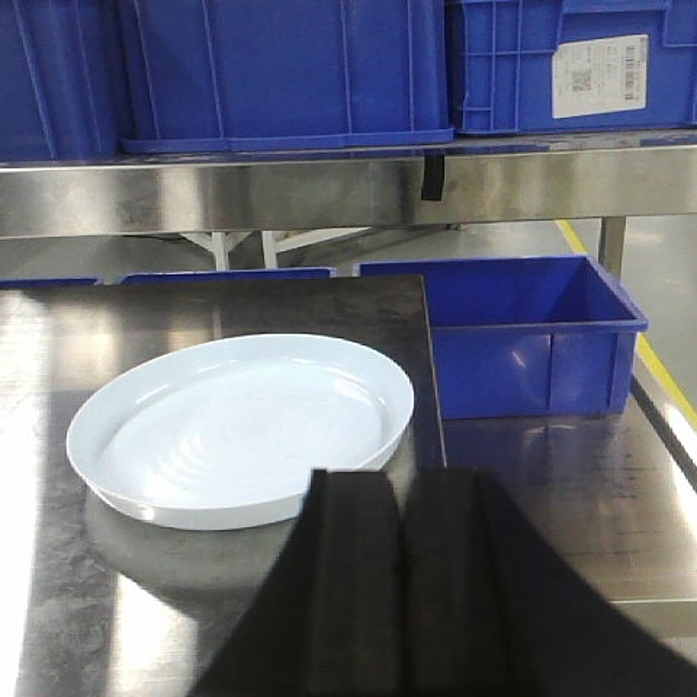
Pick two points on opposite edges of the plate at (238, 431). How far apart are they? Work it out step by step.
Real size ≈ 17.4 cm
Edges: (70, 460), (412, 403)
Size in pixels = √((412 − 70)² + (460 − 403)²) = 347 px
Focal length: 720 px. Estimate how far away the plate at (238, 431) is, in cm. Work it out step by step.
Distance from the camera = focal length × real size / size in pixels = 720 × 17.4 / 347 = 36.1 cm
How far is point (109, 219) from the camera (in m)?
0.612
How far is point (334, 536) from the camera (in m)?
0.096
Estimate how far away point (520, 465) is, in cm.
103.9
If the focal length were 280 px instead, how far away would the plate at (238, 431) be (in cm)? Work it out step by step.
Distance from the camera = focal length × real size / size in pixels = 280 × 17.4 / 347 = 14.0 cm
